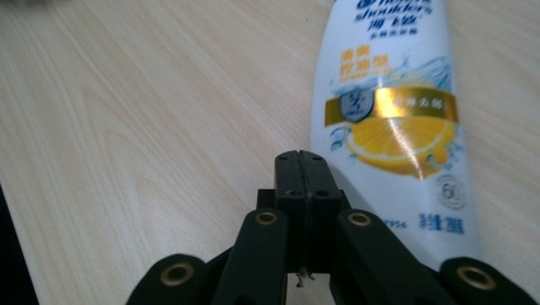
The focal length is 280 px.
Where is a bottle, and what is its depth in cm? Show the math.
Pixel: (389, 141)
Opposite edges: (311, 145), (458, 124)
Size in pixels = √((458 − 311)² + (145 − 124)²) = 148 px
Physical size ≈ 5.5 cm
Distance from the camera = focal length × physical size / size in pixels = 280 × 5.5 / 148 = 10.4 cm
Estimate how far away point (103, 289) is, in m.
0.13
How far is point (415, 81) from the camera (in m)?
0.11
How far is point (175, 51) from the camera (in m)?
0.19
